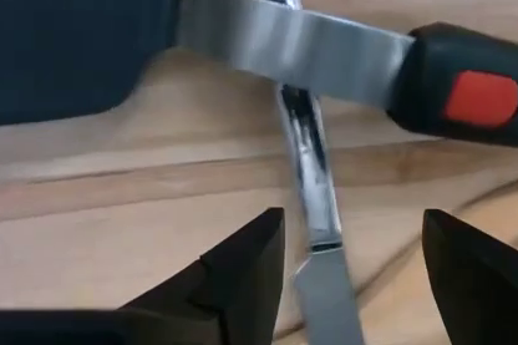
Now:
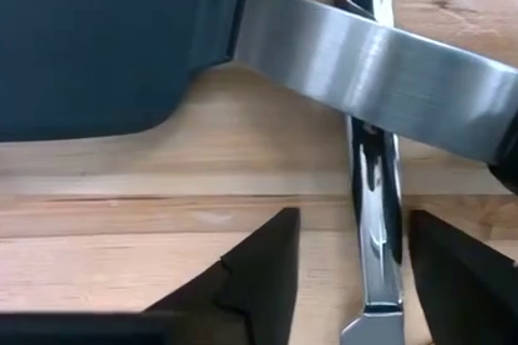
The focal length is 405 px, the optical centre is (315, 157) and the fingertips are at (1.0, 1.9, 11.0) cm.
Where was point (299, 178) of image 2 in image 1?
[245, 143]
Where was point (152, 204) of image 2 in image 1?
[120, 178]
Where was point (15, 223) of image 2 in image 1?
out of view
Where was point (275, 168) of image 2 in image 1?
[224, 136]
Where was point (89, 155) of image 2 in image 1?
[58, 139]
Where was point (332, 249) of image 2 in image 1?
[279, 201]
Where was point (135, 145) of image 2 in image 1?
[100, 126]
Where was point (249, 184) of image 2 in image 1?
[203, 152]
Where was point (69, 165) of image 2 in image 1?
[41, 149]
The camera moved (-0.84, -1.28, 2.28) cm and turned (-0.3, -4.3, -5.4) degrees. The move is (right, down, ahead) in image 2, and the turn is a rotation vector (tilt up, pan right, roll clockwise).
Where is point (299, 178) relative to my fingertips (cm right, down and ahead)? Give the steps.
Same point in image 1: (245, 143)
Lens distortion: small
Without the rotation = (245, 143) rotated by (0.3, 4.3, 5.4) degrees = (278, 136)
Disparity in y = 136 - 178 = -42 px
Pixels from centre = 136 - 157 = -21 px
Depth = (focal length * move down - pixels from centre * move ahead) / disparity = (405 * (-1.28) - (-21) * 2.28) / (-42) = (-518.4 - (-47.88)) / (-42) = -470.52 / (-42) = 11.2 cm
Right of the camera = (x - centre x) * depth / focal length = (299 - 315) * 11.2 / 405 = -0.4 cm
Down from the camera = (y - centre y) * depth / focal length = (178 - 157) * 11.2 / 405 = 0.6 cm
Offset = (right, down, depth) - fingertips = (-0.4, 0.6, 11.2) - (1.0, 1.9, 11.0) = (-1.4, -1.3, 0.2) cm
Would closing now pinch that exact spot? maybe
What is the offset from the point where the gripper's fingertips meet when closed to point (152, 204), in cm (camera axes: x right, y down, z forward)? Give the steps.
Same point in image 1: (120, 178)
Lens distortion: small
Without the rotation = (120, 178) rotated by (0.3, 4.3, 5.4) degrees = (155, 159)
Disparity in y = 159 - 204 = -45 px
Pixels from centre = 159 - 157 = 2 px
Depth = (focal length * move down - pixels from centre * move ahead) / disparity = (405 * (-1.28) - 2 * 2.28) / (-45) = (-518.4 - 4.56) / (-45) = -522.96 / (-45) = 11.6 cm
Right of the camera = (x - centre x) * depth / focal length = (152 - 315) * 11.6 / 405 = -4.7 cm
Down from the camera = (y - centre y) * depth / focal length = (204 - 157) * 11.6 / 405 = 1.3 cm
Offset = (right, down, depth) - fingertips = (-4.7, 1.3, 11.6) - (1.0, 1.9, 11.0) = (-5.7, -0.6, 0.6) cm
Would closing now pinch that exact spot? no
